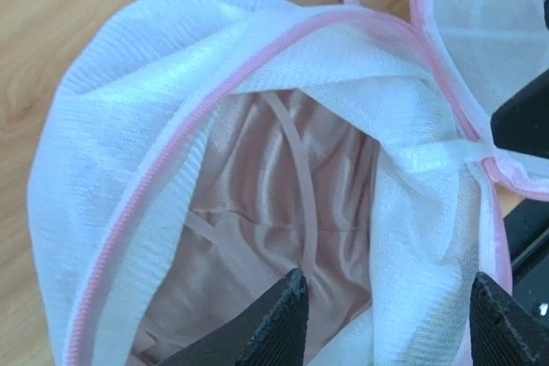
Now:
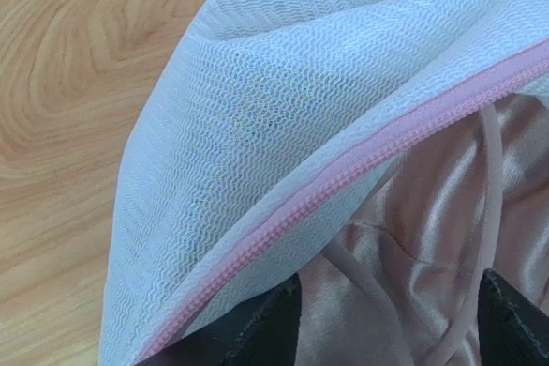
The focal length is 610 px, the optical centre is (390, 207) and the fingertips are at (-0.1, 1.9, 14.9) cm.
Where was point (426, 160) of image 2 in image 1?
[250, 153]
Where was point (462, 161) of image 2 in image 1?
[274, 149]
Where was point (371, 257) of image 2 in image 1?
[232, 233]
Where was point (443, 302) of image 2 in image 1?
[290, 251]
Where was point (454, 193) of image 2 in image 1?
[275, 172]
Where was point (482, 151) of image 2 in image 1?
[285, 138]
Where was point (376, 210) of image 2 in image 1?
[224, 199]
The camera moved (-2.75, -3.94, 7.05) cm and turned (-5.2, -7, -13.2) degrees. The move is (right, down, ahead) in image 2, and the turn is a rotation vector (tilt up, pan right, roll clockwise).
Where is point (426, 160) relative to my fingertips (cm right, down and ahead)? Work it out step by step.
In image 1: (250, 153)
Lens distortion: small
Corrected for the turn = (250, 153) rotated by (5.2, 7, 13.2) degrees = (347, 77)
Parallax in y = 77 - 160 = -83 px
Pixels from centre = 77 - 207 = -130 px
Depth = (focal length * move down - pixels from centre * move ahead) / parallax = (610 * (-3.94) - (-130) * 7.05) / (-83) = (-2403.4 - (-916.5)) / (-83) = -1486.9 / (-83) = 17.9 cm
Right of the camera = (x - centre x) * depth / focal length = (426 - 390) * 17.9 / 610 = 1.1 cm
Down from the camera = (y - centre y) * depth / focal length = (160 - 207) * 17.9 / 610 = -1.4 cm
From the fingertips = (right, down, depth) - fingertips = (1.1, -1.4, 17.9) - (-0.1, 1.9, 14.9) = (1.2, -3.3, 3.0) cm
Is that point where the fingertips would close? no
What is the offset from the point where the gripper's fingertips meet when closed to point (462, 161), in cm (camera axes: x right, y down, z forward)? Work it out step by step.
In image 1: (274, 149)
Lens distortion: small
Corrected for the turn = (274, 149) rotated by (5.2, 7, 13.2) degrees = (371, 78)
Parallax in x = 371 - 462 = -91 px
Pixels from centre = 371 - 390 = -19 px
Depth = (focal length * move right - pixels from centre * move ahead) / parallax = (610 * (-2.75) - (-19) * 7.05) / (-91) = (-1677.5 - (-133.95)) / (-91) = -1543.55 / (-91) = 17.0 cm
Right of the camera = (x - centre x) * depth / focal length = (462 - 390) * 17.0 / 610 = 2.0 cm
Down from the camera = (y - centre y) * depth / focal length = (161 - 207) * 17.0 / 610 = -1.3 cm
From the fingertips = (right, down, depth) - fingertips = (2.0, -1.3, 17.0) - (-0.1, 1.9, 14.9) = (2.1, -3.2, 2.1) cm
Is that point where the fingertips would close? no
